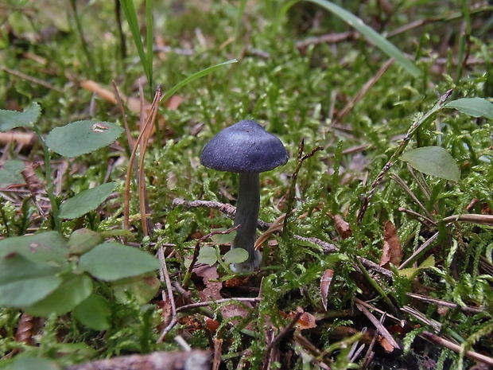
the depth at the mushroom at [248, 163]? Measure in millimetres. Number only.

163

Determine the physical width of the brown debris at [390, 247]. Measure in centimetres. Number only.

0.6

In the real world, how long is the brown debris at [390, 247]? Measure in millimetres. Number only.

15

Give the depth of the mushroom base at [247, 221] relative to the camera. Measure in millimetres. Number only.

182

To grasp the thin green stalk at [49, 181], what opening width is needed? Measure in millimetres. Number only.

2

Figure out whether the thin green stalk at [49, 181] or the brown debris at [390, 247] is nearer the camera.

thin green stalk

